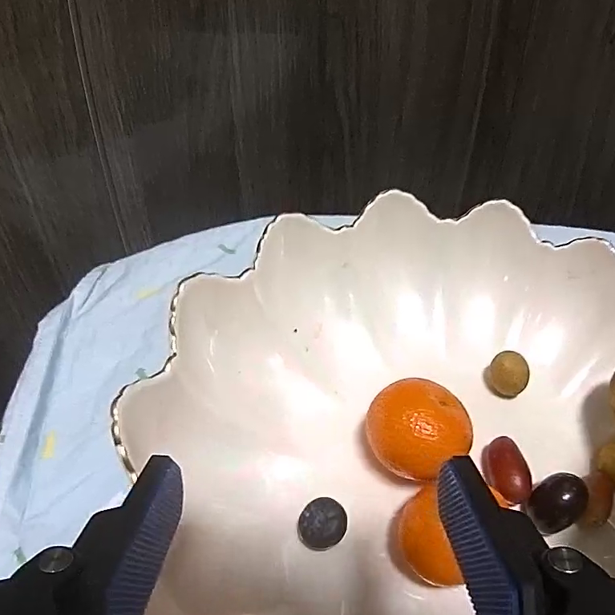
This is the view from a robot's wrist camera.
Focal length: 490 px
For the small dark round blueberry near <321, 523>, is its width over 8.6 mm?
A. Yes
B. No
A
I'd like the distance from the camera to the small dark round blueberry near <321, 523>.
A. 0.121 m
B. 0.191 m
B
